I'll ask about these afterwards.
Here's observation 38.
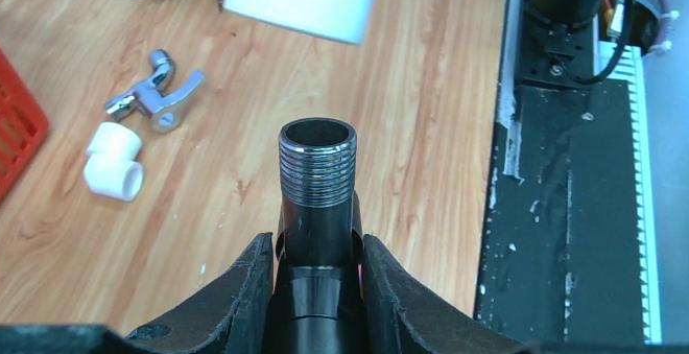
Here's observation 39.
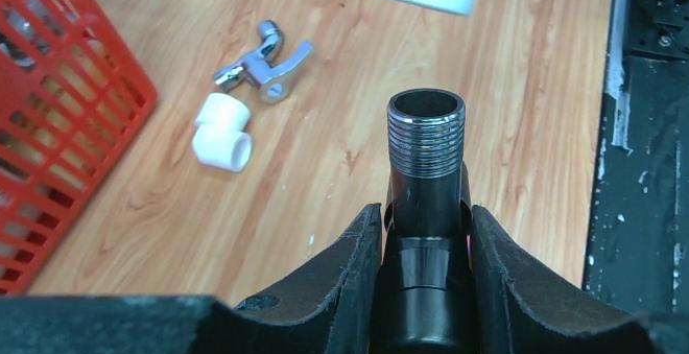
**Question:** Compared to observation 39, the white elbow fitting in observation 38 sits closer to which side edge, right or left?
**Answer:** Left

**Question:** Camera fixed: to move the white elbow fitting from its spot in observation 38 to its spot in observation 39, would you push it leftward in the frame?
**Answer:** No

